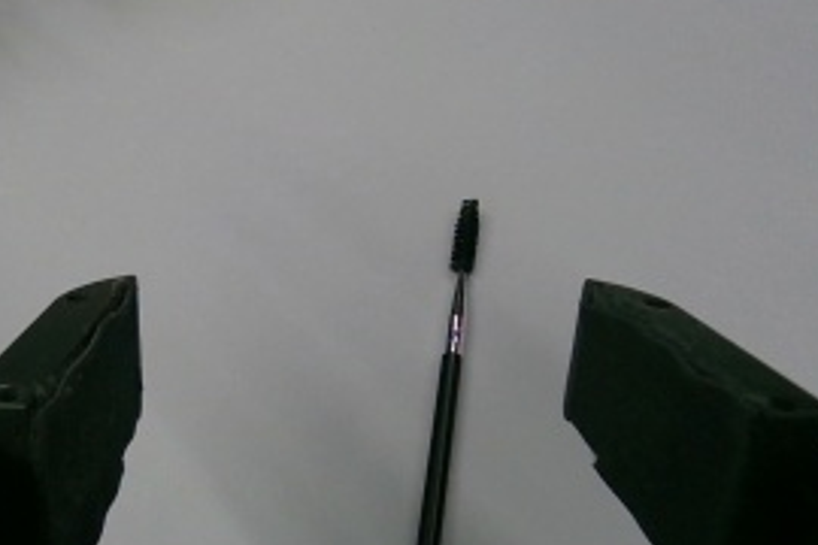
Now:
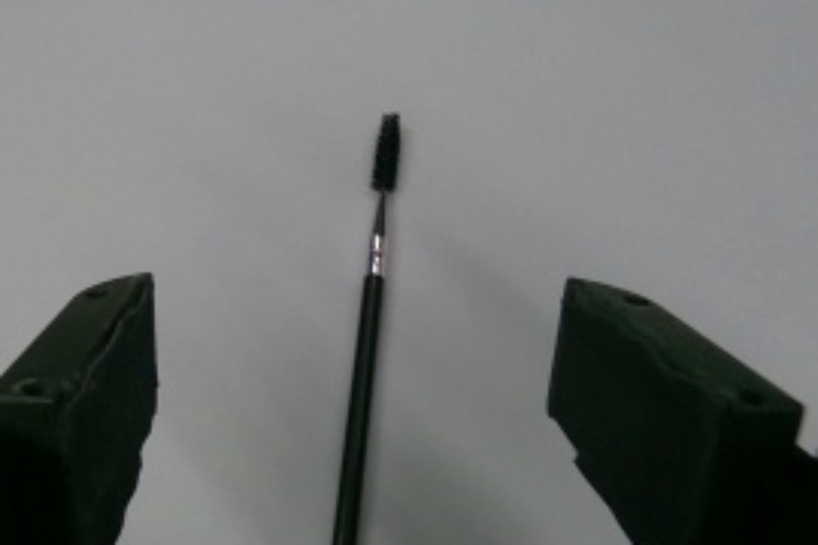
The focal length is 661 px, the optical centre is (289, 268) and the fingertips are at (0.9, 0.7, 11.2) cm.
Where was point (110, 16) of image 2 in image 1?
[205, 90]
